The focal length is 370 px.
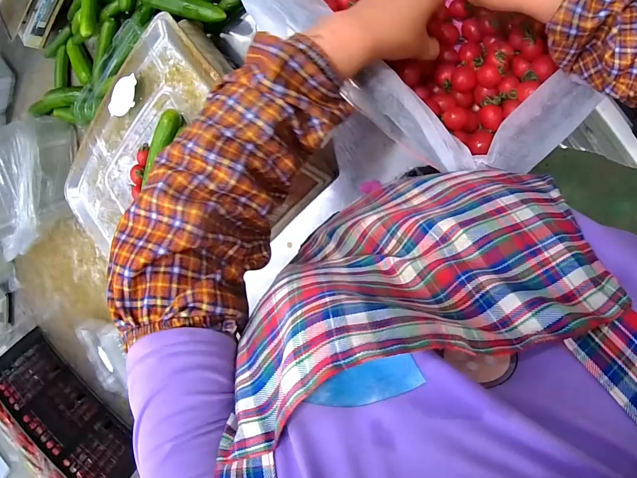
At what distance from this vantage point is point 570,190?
1.06 m

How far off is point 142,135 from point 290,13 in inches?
10.24

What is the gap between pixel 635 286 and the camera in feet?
0.46

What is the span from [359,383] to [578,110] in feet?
0.93

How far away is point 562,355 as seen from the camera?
14.4cm

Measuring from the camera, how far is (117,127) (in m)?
0.45

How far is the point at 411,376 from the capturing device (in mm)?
164

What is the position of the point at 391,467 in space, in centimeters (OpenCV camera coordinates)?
(2.6, 10.3, 14.3)

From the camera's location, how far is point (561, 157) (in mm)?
1017

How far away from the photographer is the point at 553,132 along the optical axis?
26.1 centimetres

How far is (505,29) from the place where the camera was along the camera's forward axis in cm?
31.4

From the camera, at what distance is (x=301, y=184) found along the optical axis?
480mm

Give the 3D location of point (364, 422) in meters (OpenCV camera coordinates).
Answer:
(0.017, 0.085, 0.158)

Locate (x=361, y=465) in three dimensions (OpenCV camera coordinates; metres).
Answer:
(0.013, 0.102, 0.145)
